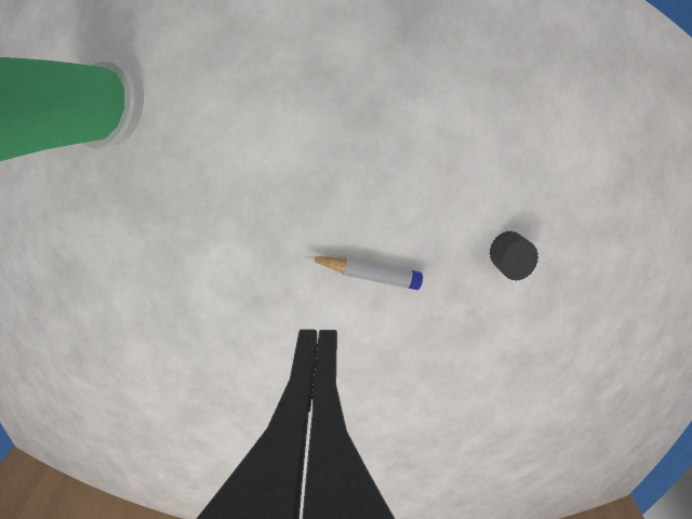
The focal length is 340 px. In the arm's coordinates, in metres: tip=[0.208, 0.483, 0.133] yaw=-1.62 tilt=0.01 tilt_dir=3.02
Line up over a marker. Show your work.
Marker: at (372, 270)
Going straight down, the gripper lands at: (330, 228)
Offset right in the image: about 0.038 m
Offset up in the image: about -0.034 m
Image right, in the arm's axes = (cos(yaw), sin(yaw)) = (cos(-1.62), sin(-1.62)) = (-0.049, -0.999)
Image up, in the arm's axes = (-sin(yaw), cos(yaw)) = (0.999, -0.049)
Move = offset right * image right + offset up * image up = 0.038 * (-0.049, -0.999) + (-0.034) * (0.999, -0.049) = (-0.036, -0.036) m
Target = tip + move = (0.208, 0.483) + (-0.036, -0.036) = (0.172, 0.447) m
Distance to move = sqrt((-0.036)^2 + (-0.036)^2) = 0.051 m
Lined up before moving (within 0.02 m)? 0.051 >= 0.02, so no
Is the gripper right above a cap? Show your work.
Cap: at (514, 255)
Going straight down, the gripper lands at: (330, 228)
Offset right in the image: about 0.168 m
Offset up in the image: about -0.013 m
Image right, in the arm's axes = (cos(yaw), sin(yaw)) = (cos(-1.62), sin(-1.62)) = (-0.049, -0.999)
Image up, in the arm's axes = (-sin(yaw), cos(yaw)) = (0.999, -0.049)
Move = offset right * image right + offset up * image up = 0.168 * (-0.049, -0.999) + (-0.013) * (0.999, -0.049) = (-0.021, -0.167) m
Target = tip + move = (0.208, 0.483) + (-0.021, -0.167) = (0.187, 0.316) m
Distance to move = sqrt((-0.021)^2 + (-0.167)^2) = 0.168 m
Lined up (within 0.02 m)? 0.168 >= 0.02, so no
